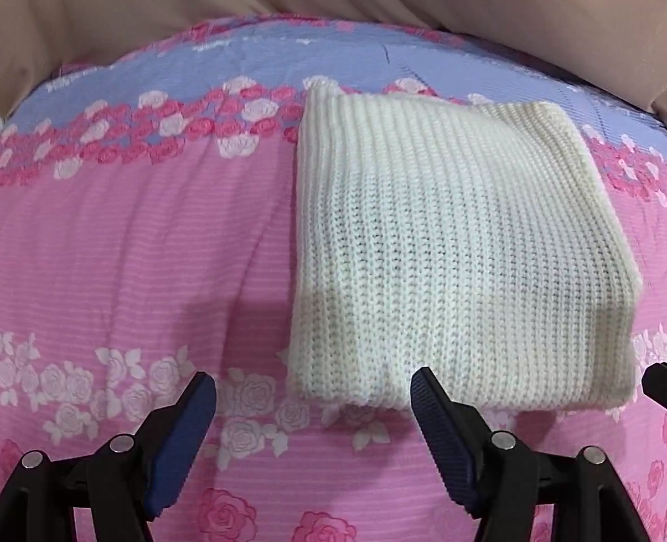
Taking depth into account, what's the distance between the surface at (285, 22) and the pink rose-print bedspread at (102, 267)? Use millimeters. A rough figure will do. Digits only. -> 482
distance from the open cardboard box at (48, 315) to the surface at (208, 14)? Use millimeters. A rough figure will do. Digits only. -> open cardboard box not found
please estimate depth for the white knit garment at (455, 267)
Use millimeters. A rough figure will do. Digits only. -> 167
